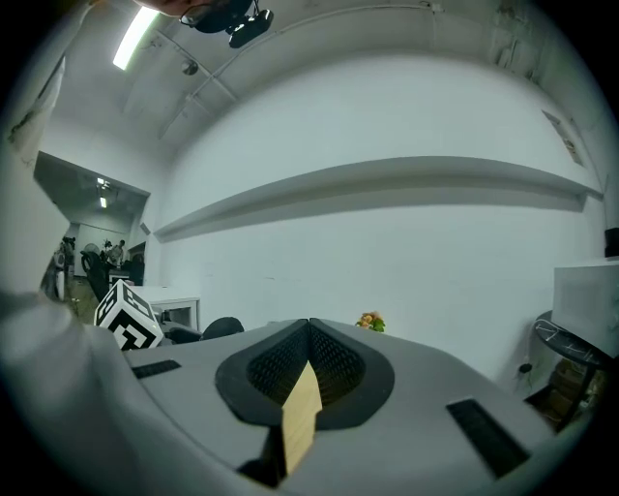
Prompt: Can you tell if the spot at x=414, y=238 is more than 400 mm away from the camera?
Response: yes

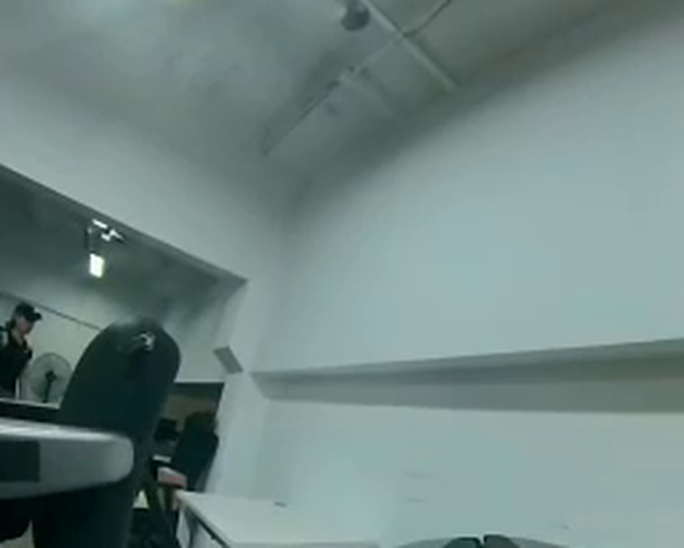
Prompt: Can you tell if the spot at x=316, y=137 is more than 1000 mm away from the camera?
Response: yes

